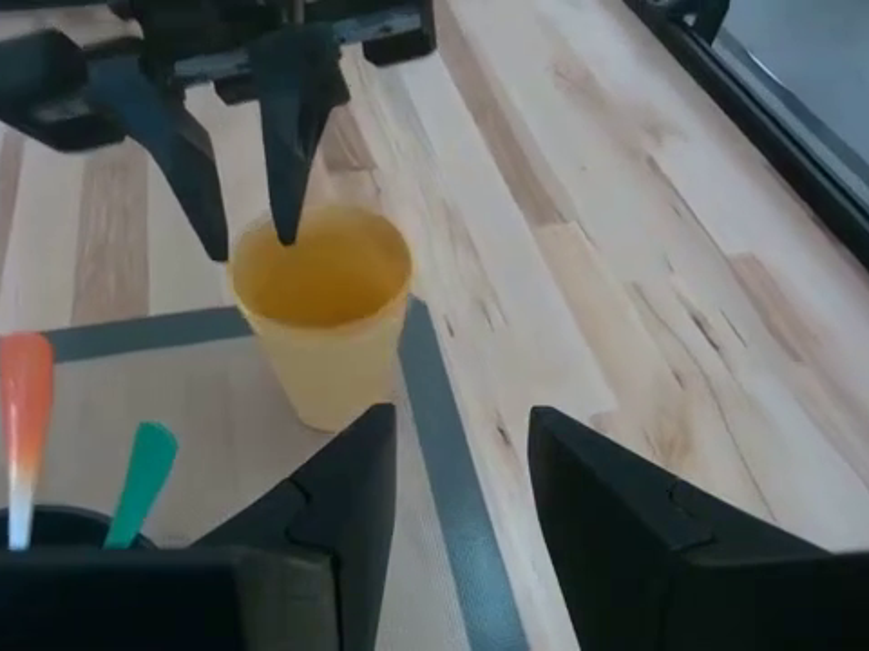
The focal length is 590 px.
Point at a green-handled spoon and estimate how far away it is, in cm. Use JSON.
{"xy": [127, 518], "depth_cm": 20.7}
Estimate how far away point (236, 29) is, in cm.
21.7
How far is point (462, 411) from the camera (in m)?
0.336
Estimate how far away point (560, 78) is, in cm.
53.7
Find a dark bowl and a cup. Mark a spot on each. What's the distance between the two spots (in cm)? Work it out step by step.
Dark bowl: at (67, 525), depth ~ 20.9 cm
Cup: at (321, 288), depth ~ 29.0 cm
Offset across the image ~ 12.0 cm
Depth offset = 29.0 - 20.9 = 8.1 cm
Straight-line distance = sqrt(offset across the image**2 + depth offset**2) = sqrt(12.0**2 + 8.1**2) = 14.5 cm
